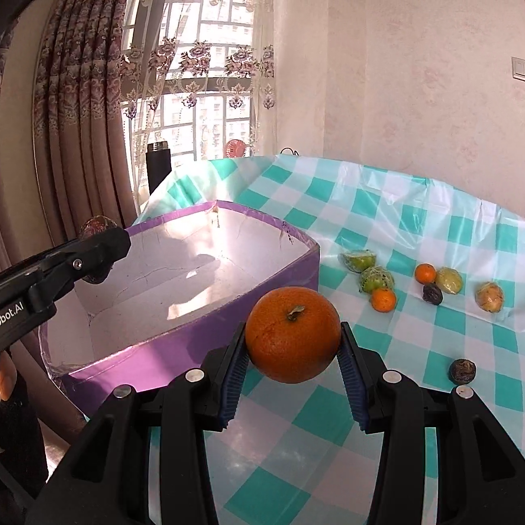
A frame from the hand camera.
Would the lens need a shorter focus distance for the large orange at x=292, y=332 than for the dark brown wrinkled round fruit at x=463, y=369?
Yes.
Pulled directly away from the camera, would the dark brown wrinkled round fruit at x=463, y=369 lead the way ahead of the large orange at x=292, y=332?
Yes.
